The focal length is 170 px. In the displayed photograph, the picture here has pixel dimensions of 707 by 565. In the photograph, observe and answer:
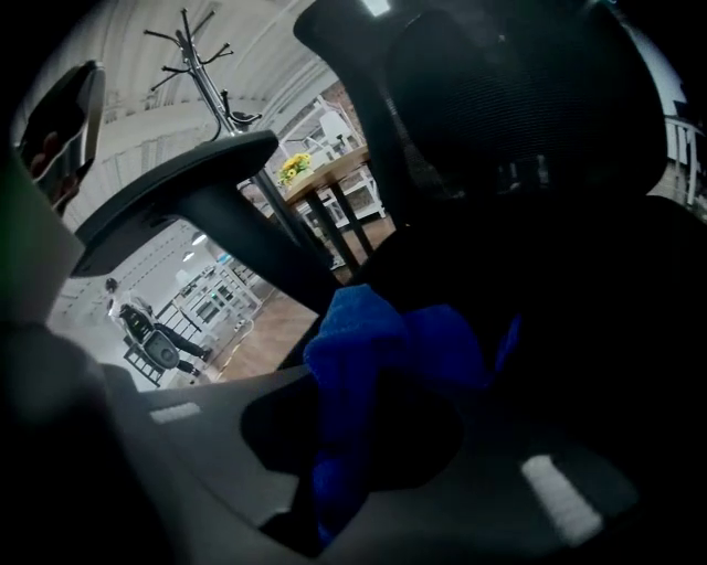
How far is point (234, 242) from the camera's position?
142 millimetres

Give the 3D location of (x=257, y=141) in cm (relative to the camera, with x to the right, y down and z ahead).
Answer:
(-10.0, -14.4, 12.9)

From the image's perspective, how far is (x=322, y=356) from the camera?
76 millimetres

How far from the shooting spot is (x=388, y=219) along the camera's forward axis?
2.009 meters

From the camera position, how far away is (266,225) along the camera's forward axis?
159mm

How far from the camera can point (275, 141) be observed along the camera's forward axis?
0.147 metres

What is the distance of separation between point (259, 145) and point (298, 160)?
0.670 meters

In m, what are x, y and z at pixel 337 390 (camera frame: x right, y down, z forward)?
(-0.008, 0.054, 0.074)

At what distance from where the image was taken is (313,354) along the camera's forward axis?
0.250ft

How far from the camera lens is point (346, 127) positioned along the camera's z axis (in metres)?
0.749

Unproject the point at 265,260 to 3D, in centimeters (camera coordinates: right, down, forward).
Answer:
(-9.3, -2.1, 16.3)

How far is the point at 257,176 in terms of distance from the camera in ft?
1.350

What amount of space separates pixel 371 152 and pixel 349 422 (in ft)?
0.978

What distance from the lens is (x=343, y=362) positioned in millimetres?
77
